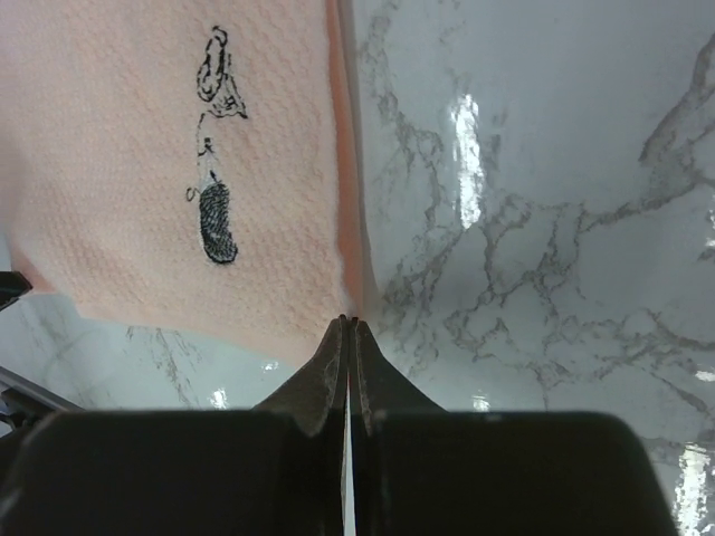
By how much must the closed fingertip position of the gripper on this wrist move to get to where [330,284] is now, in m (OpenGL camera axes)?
(-0.007, 0.015, -0.005)

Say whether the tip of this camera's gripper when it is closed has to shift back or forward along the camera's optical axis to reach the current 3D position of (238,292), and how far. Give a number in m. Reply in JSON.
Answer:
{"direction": "forward", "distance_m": 0.030}

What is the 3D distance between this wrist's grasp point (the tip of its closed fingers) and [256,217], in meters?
0.054

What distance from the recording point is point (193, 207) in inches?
6.94

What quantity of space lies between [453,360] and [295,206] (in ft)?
0.243

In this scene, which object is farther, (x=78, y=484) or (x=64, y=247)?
(x=64, y=247)

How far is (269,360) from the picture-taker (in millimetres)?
199

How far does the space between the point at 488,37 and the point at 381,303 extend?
0.085m

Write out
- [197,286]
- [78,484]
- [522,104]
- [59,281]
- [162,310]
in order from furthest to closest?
[59,281], [162,310], [197,286], [522,104], [78,484]

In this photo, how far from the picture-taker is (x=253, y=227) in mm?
163

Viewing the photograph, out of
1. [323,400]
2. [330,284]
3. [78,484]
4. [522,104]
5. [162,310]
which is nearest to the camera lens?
[78,484]

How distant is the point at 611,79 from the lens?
0.094m

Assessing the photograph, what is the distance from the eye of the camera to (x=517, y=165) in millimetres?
111

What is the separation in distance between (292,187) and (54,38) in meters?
0.136

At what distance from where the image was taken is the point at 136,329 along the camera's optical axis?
26.1 centimetres

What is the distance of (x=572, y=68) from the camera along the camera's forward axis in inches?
3.83

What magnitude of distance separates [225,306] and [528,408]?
0.408 ft

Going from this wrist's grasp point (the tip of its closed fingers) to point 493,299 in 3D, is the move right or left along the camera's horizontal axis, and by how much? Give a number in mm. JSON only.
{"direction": "right", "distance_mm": 42}

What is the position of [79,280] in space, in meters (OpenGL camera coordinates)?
(-0.149, -0.006, -0.233)

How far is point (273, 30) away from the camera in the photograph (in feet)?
0.430

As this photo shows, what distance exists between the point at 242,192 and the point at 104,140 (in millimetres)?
83

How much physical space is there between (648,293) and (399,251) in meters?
0.068

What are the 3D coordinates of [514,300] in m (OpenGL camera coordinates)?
(0.046, -0.009, -0.125)

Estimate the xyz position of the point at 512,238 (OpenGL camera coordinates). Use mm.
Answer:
(43, 8, -119)

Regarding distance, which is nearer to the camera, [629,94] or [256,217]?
[629,94]

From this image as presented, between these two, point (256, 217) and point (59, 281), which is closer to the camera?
point (256, 217)

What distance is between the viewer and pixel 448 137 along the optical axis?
0.388 ft
